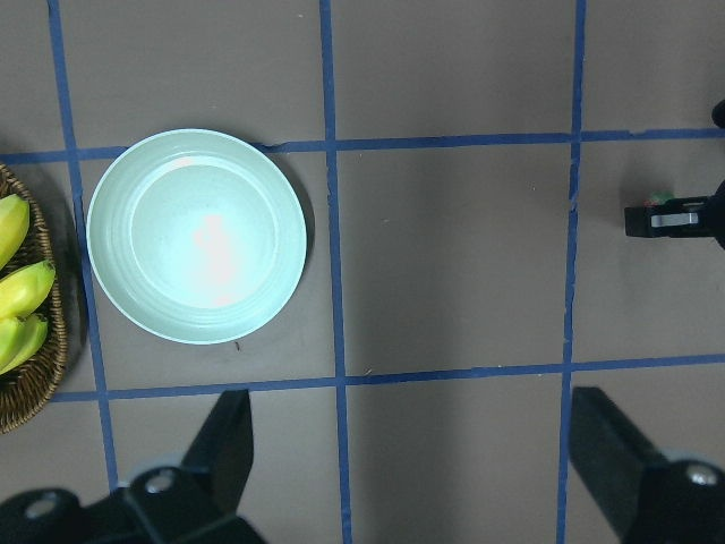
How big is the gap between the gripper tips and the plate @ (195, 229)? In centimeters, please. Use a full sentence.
The Euclidean distance from the gripper fingertips to the plate is 39 centimetres.
